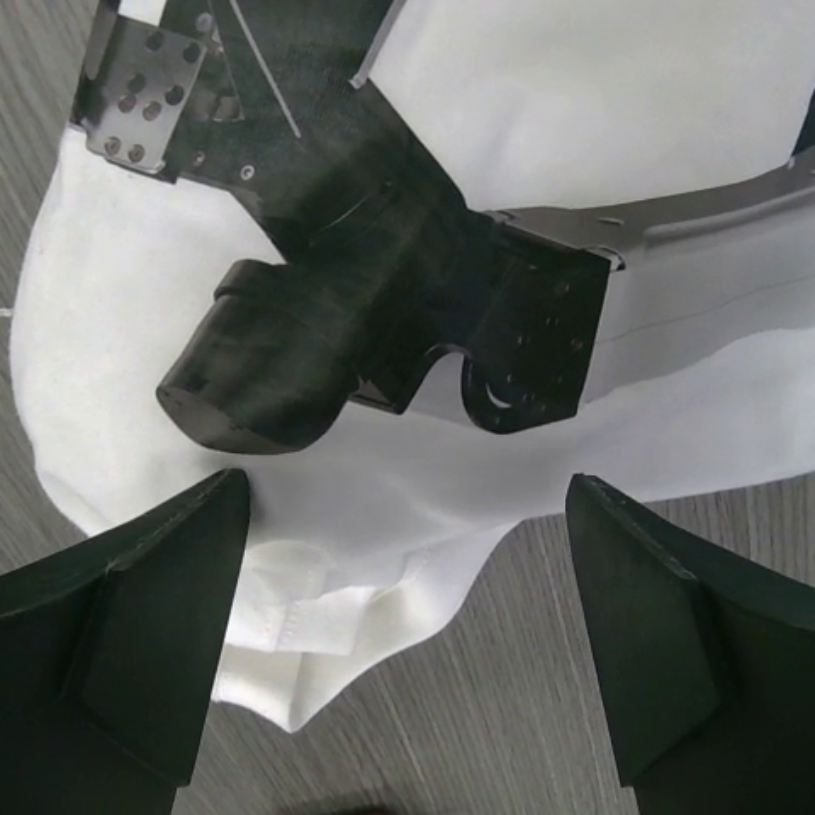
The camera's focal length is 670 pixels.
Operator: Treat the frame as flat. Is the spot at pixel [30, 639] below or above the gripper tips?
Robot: below
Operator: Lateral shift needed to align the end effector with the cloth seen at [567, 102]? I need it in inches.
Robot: right by 1.2 in
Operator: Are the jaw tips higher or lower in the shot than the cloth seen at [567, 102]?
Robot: lower
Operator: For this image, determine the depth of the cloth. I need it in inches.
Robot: 4.9 in
